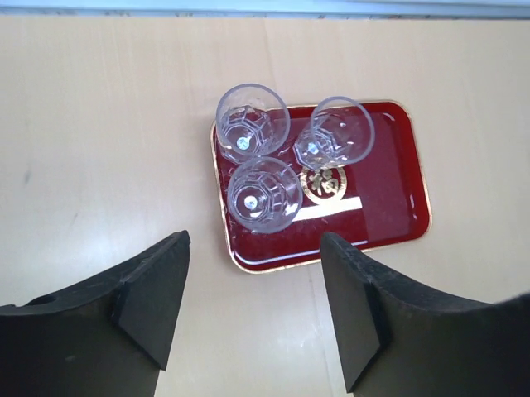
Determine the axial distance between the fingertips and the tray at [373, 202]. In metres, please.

0.154

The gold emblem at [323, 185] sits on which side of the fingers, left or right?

right

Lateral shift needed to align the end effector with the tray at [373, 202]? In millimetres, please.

right 128

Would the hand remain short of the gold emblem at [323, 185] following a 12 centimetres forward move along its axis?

yes

